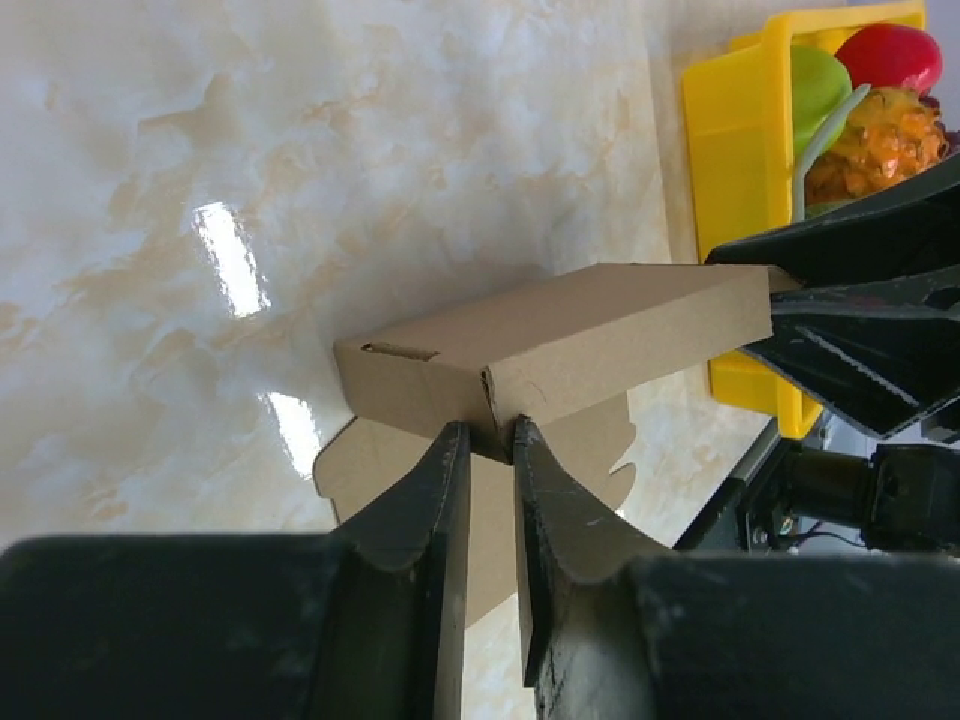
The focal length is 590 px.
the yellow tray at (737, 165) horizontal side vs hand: right
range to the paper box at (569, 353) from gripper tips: 29 mm
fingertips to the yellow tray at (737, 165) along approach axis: 217 mm
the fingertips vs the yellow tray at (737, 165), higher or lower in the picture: lower
